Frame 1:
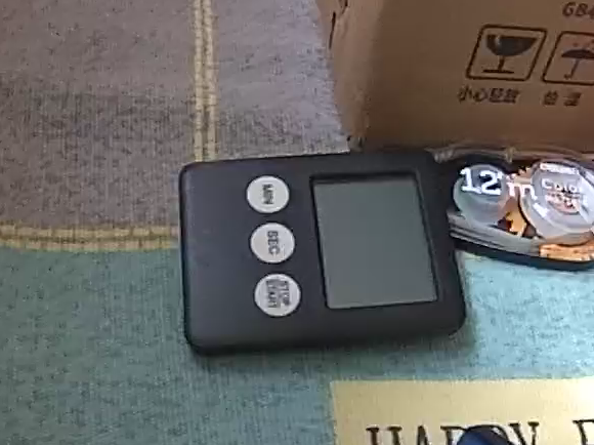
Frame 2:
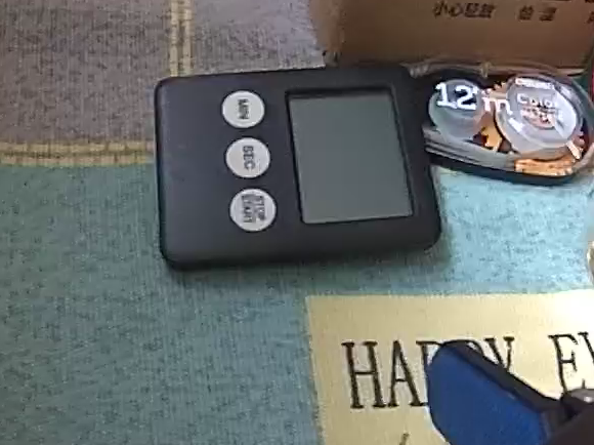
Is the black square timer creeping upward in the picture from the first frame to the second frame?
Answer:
yes
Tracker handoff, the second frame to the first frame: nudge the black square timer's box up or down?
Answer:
down
